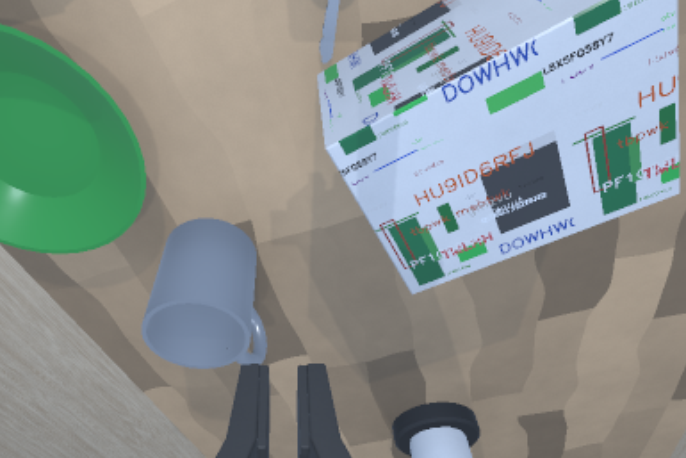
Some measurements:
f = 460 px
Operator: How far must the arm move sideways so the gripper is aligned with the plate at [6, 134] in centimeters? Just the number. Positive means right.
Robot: -16.1
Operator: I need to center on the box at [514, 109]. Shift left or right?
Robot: right
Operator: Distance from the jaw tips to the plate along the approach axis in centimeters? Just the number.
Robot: 18.9
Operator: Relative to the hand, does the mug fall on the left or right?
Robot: left
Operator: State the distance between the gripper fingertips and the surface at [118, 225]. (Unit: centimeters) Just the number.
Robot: 21.5
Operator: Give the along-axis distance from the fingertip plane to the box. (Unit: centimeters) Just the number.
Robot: 10.8
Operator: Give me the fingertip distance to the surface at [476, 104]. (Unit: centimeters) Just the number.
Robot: 13.4
